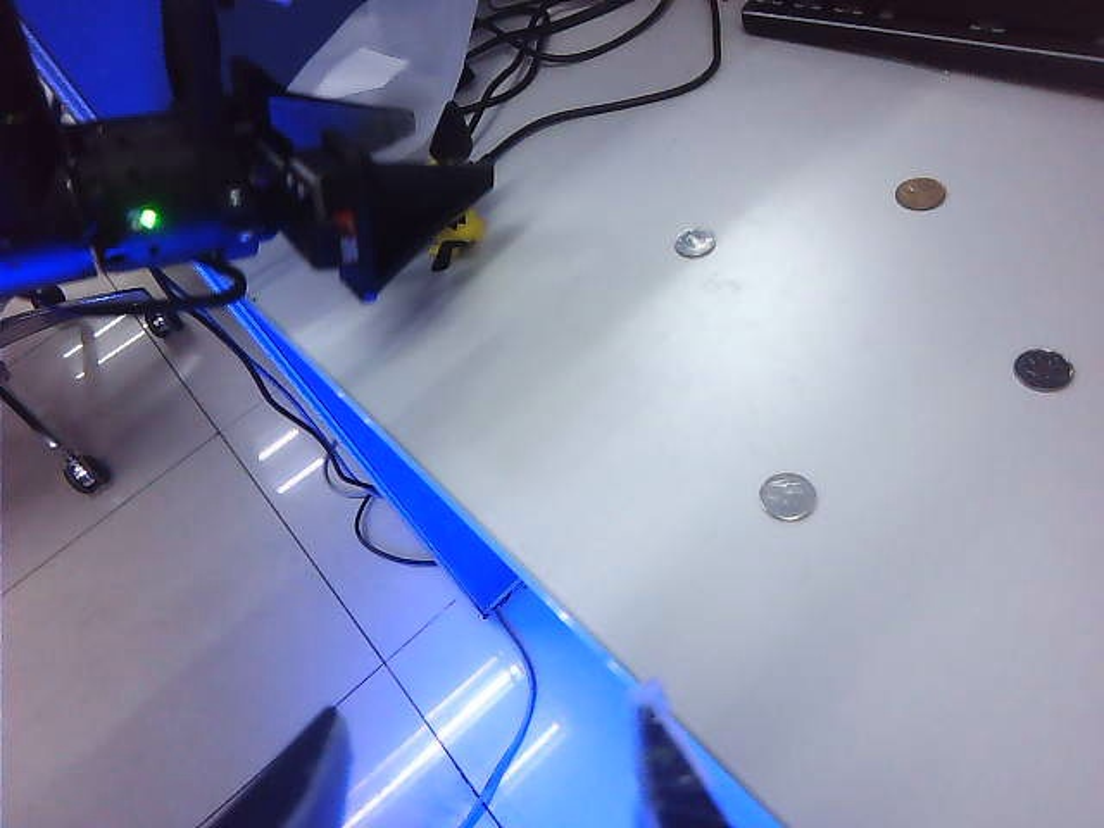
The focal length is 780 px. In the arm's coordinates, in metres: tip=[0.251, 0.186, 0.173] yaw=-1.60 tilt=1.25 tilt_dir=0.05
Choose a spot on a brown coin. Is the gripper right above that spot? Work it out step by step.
Brown coin: at (922, 194)
Going straight down, the gripper lands: below the image
Error right in the image ≈ 0.130 m
Error up in the image ≈ 0.265 m
Image right, in the arm's axes = (cos(yaw), sin(yaw)) = (cos(-1.60), sin(-1.60)) = (-0.029, -1.000)
Image up, in the arm's axes = (-sin(yaw), cos(yaw)) = (1.000, -0.029)
Move = error right · image right + error up · image up = 0.130 · (-0.029, -1.000) + 0.265 · (1.000, -0.029) = (0.261, -0.138) m
New position = tip + move = (0.251, 0.186) + (0.261, -0.138) = (0.512, 0.048) m
Length of the move = √(0.261² + (-0.138)²) = 0.295 m
Lined up (within 0.02 m)? 0.295 ≥ 0.02, so no
